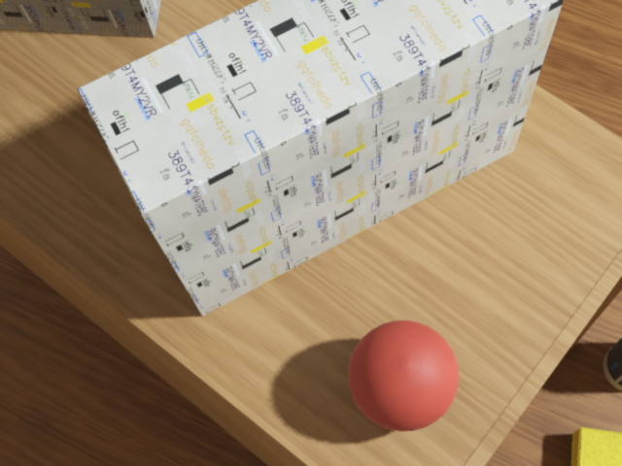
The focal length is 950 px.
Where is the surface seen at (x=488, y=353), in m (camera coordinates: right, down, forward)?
(0.097, 0.066, 0.519)

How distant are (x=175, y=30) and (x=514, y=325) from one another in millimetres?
280

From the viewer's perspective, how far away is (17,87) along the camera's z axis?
59.6 centimetres

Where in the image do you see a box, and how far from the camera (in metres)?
(312, 124), 0.400 metres

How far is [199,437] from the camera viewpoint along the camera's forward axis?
0.928 meters

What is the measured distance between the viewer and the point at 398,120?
44.0 centimetres

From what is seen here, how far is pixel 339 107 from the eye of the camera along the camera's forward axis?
15.83 inches

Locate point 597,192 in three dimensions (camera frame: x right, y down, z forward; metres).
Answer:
(0.166, -0.023, 0.549)

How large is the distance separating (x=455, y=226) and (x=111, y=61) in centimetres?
24.0

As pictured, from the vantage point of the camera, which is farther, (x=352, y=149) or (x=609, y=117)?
(x=609, y=117)

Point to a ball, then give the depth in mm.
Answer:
(403, 376), 461 mm

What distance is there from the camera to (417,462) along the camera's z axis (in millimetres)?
501

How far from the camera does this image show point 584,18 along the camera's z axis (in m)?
1.069

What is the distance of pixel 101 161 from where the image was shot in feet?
1.884

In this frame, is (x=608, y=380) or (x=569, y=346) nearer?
(x=569, y=346)

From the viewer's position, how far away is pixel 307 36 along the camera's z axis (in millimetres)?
415

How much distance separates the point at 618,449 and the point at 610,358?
8.7 cm

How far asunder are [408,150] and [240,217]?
0.312 ft

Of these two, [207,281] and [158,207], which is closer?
[158,207]
